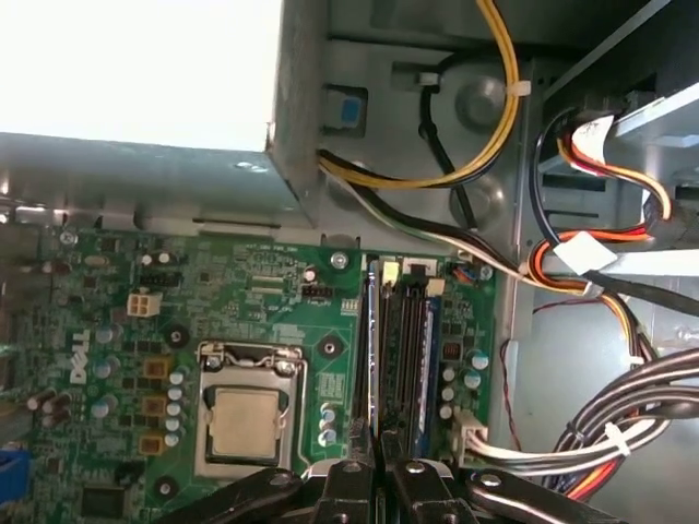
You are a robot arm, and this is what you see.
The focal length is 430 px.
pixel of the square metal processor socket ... (246, 419)
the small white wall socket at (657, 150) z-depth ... Can't see any small white wall socket.
